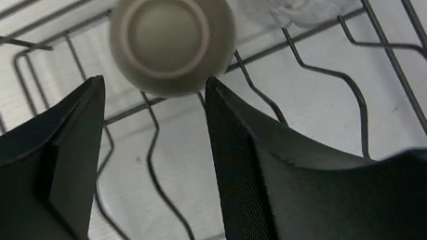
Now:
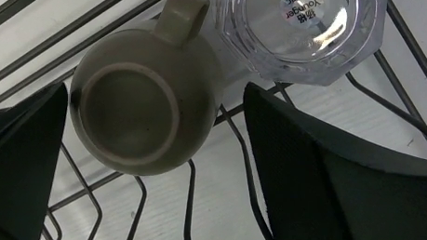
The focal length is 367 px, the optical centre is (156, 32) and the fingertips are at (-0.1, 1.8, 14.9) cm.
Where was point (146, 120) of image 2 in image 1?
[180, 39]
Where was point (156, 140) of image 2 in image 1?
[188, 56]
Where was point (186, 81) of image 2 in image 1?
[215, 12]
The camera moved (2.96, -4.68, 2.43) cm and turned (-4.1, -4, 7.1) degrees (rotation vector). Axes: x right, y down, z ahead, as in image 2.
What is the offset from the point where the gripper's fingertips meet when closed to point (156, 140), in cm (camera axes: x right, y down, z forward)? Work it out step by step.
In image 1: (188, 56)
Lens distortion: small
With the camera's turn undone = (188, 56) rotated by (4.1, 4, -7.1) degrees = (215, 24)
Disparity in y = 24 - 140 = -116 px
Pixels from centre = 24 - 32 = -8 px
Depth = (focal length * move down - pixels from centre * move ahead) / disparity = (367 * (-4.68) - (-8) * 2.43) / (-116) = (-1717.56 - (-19.44)) / (-116) = -1698.12 / (-116) = 14.6 cm
Right of the camera = (x - centre x) * depth / focal length = (156 - 156) * 14.6 / 367 = 0.0 cm
Down from the camera = (y - centre y) * depth / focal length = (140 - 32) * 14.6 / 367 = 4.3 cm
From the fingertips = (right, down, depth) - fingertips = (0.0, 4.3, 14.6) - (-0.1, 1.8, 14.9) = (0.1, 2.5, -0.3) cm
Between the fingers? maybe
